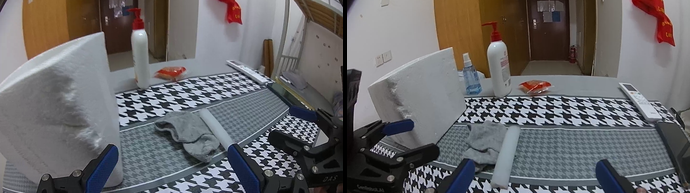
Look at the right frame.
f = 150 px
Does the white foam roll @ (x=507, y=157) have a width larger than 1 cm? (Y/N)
Y
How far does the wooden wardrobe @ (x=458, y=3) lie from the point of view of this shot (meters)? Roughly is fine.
approx. 0.97 m
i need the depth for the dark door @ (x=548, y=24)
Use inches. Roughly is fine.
approx. 122 in
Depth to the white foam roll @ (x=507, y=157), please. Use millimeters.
approx. 197 mm
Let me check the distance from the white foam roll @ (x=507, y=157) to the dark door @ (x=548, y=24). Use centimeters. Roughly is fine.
approx. 377 cm
